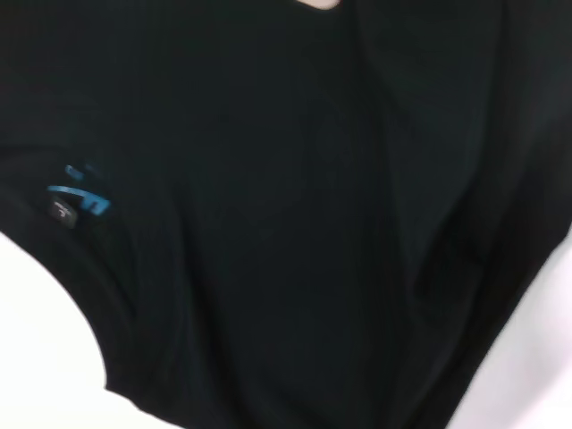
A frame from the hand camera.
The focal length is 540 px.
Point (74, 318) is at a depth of 29.0 cm.
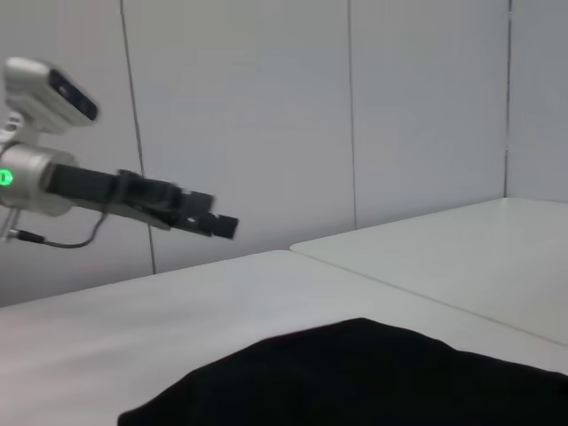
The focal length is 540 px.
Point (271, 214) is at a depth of 94.2 cm.
